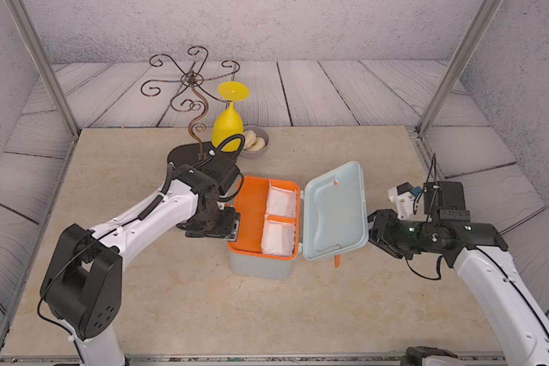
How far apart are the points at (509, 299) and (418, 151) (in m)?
0.785
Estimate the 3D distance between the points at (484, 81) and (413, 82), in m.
0.200
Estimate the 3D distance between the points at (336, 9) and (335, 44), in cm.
10.2
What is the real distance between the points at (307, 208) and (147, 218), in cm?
47.4
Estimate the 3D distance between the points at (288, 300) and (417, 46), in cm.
78.2
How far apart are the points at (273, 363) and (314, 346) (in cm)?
9.7
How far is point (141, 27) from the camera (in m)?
0.998
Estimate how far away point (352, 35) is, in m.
1.023
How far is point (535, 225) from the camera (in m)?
0.830
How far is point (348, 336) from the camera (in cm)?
82.2
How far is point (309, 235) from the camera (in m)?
0.840
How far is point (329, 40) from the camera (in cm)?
103.1
